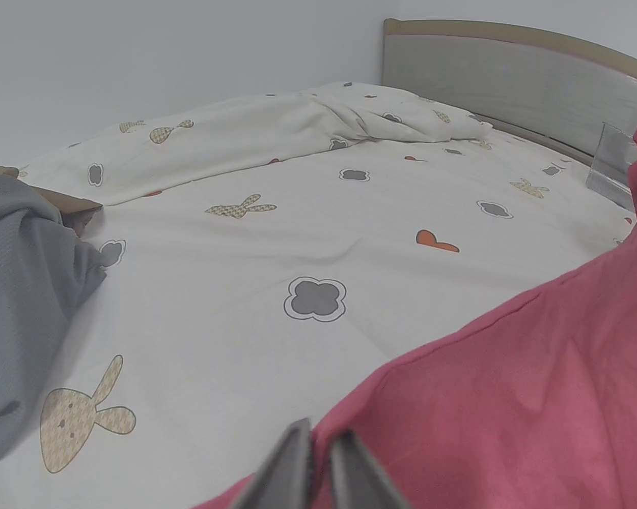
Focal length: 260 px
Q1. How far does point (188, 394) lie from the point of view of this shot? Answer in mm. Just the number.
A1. 125

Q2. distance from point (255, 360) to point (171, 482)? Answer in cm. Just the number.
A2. 8.0

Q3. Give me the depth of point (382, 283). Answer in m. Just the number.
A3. 0.196

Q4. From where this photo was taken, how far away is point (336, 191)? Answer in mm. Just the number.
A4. 336

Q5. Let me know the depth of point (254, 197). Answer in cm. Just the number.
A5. 33.0

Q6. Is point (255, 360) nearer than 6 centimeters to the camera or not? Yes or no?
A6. No.

